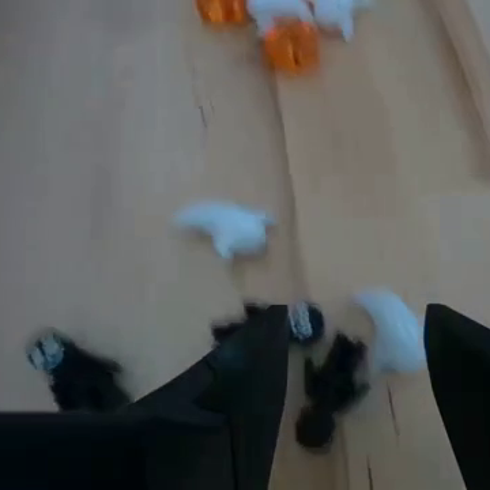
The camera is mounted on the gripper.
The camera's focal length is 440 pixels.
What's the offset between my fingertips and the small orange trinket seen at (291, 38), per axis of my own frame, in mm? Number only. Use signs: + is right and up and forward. -20, 73, 110
